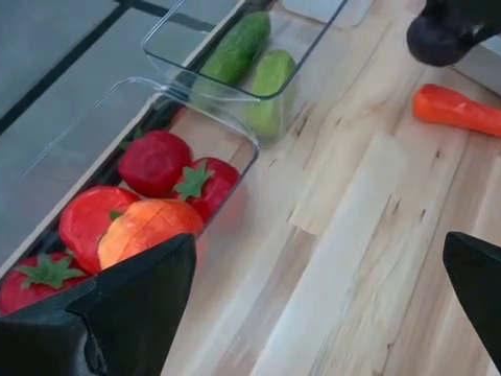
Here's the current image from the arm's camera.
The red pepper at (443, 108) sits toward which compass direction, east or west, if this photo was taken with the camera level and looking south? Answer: west
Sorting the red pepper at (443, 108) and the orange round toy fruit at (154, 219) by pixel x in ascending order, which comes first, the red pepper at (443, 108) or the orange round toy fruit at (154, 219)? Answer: the orange round toy fruit
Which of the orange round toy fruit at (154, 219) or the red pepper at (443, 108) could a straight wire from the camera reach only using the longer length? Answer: the red pepper
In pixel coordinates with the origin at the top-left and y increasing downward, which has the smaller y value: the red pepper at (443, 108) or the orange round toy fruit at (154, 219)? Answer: the red pepper
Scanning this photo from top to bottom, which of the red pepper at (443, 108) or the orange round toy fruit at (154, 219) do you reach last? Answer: the orange round toy fruit
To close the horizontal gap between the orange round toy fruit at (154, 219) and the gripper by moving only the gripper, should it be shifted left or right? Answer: left
